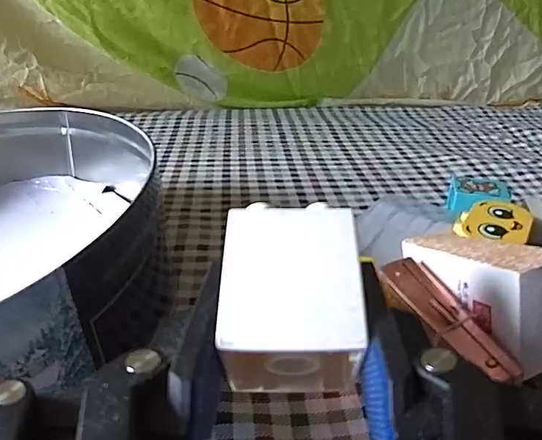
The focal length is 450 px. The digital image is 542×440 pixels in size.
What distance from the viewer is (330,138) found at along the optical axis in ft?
1.480

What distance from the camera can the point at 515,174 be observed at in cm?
37.0

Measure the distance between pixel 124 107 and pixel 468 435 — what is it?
1.751 ft

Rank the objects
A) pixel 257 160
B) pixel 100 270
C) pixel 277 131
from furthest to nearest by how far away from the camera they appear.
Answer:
pixel 277 131, pixel 257 160, pixel 100 270

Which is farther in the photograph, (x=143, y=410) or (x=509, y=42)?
(x=509, y=42)

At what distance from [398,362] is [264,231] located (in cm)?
4.4

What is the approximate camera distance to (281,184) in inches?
13.74

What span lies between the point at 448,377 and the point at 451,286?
0.286 feet

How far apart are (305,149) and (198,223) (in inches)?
6.61

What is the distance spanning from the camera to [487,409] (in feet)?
0.219

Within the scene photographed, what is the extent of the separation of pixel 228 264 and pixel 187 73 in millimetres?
453

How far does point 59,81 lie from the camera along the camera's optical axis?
484 millimetres

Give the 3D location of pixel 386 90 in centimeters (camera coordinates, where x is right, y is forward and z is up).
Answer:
(14.8, 55.0, 16.5)

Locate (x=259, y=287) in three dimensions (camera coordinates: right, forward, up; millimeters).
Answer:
(-3, 99, -15)

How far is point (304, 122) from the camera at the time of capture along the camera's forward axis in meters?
0.492

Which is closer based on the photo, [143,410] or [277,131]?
[143,410]

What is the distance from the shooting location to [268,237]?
10.7cm

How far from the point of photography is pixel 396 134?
1.533ft

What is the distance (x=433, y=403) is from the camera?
0.245 feet

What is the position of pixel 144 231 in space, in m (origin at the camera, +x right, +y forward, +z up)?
(-0.048, 0.167, -0.005)

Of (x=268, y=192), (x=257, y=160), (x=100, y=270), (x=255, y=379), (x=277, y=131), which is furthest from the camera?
(x=277, y=131)

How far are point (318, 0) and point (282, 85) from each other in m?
0.113

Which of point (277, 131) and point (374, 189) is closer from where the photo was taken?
point (374, 189)
